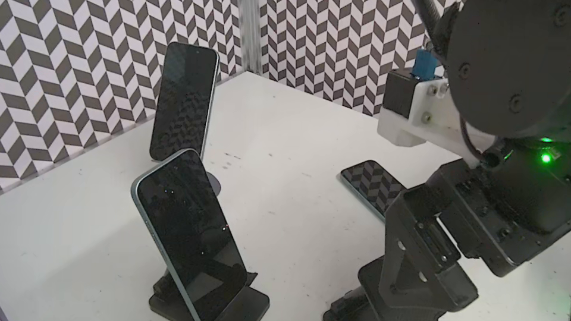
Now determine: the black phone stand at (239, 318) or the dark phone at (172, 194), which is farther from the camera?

Probably the black phone stand.

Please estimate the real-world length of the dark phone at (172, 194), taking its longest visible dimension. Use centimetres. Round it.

Probably 15 centimetres.

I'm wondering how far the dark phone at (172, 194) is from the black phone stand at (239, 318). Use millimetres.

I'd say 151 millimetres.

